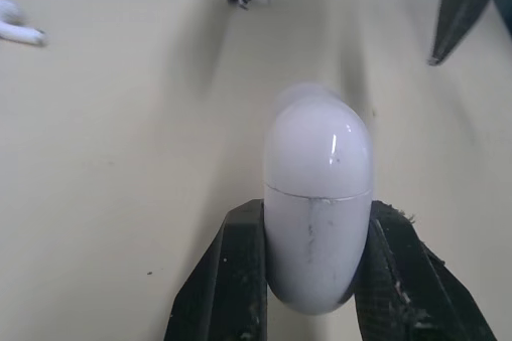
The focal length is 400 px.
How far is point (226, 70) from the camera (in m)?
0.19
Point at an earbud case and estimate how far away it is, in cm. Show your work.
Position in the image: (316, 211)
Edge pixels: (264, 200), (371, 200)
Size in pixels = 371 - 264 = 107 px
True size ≈ 2.0 cm
Depth = focal length * true size / size in pixels = 400 * 2.0 / 107 = 7.5 cm
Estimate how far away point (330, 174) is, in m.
0.07
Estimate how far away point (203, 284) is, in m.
0.07
